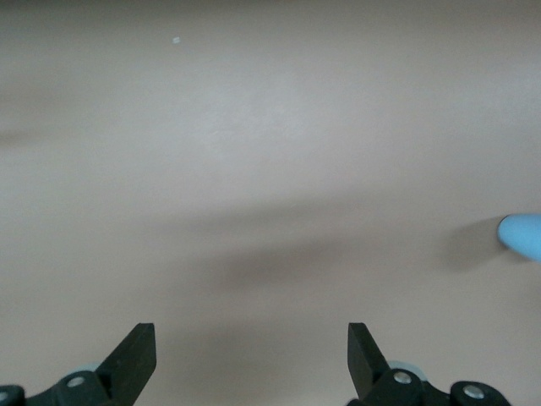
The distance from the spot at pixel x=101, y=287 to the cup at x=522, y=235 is 67.7 cm.
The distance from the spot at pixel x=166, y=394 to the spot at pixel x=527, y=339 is 66.1 cm.
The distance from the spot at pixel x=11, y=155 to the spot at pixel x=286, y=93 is 43.4 cm.
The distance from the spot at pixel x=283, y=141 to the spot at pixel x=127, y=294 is 36.1 cm.
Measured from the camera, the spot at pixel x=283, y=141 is 51.8 cm away.
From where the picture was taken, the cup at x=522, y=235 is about 50.1 cm away.
